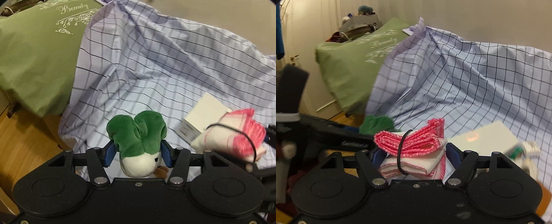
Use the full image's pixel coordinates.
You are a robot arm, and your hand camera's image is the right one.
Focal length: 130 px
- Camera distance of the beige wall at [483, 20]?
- 34.1 cm
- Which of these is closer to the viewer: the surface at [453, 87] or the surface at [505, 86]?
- the surface at [505, 86]
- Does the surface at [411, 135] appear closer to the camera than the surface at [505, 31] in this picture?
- yes
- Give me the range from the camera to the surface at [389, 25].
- 53.1 cm
